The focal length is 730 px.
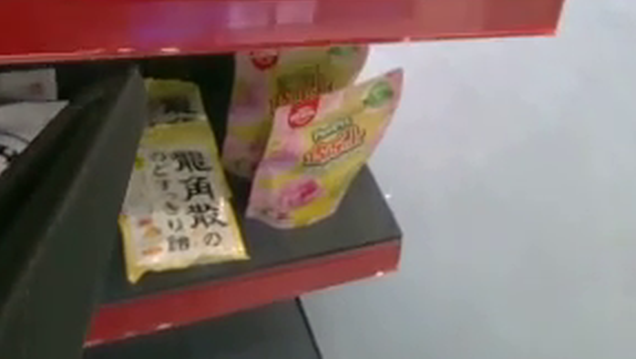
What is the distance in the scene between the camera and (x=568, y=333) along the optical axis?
5.237 feet

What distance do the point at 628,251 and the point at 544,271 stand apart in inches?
10.57

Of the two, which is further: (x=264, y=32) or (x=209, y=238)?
(x=209, y=238)

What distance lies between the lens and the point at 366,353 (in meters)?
1.45

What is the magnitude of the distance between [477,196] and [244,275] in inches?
40.60

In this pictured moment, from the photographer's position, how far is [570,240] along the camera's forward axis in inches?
69.15

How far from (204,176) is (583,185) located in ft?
4.24

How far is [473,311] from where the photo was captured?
156.8 cm

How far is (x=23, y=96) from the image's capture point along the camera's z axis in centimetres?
84.6

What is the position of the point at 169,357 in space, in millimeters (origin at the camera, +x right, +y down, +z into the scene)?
(-234, 283, 1205)

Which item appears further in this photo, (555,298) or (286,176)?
(555,298)

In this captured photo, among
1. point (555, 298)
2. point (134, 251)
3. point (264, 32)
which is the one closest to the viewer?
point (264, 32)

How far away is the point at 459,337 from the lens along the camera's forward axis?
1524 millimetres

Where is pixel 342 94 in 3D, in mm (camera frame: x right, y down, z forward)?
(26, -89, 756)

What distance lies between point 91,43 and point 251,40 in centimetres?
10.4

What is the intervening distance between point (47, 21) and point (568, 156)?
1.70 m

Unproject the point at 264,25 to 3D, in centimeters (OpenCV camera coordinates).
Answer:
(-3.5, -10.4, 48.8)

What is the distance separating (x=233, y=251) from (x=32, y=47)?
0.45 m

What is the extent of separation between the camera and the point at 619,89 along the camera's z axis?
7.003 ft

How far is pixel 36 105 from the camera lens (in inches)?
30.70

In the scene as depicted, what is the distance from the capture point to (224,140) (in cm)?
87.0

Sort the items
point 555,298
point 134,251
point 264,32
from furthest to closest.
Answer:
point 555,298 > point 134,251 > point 264,32
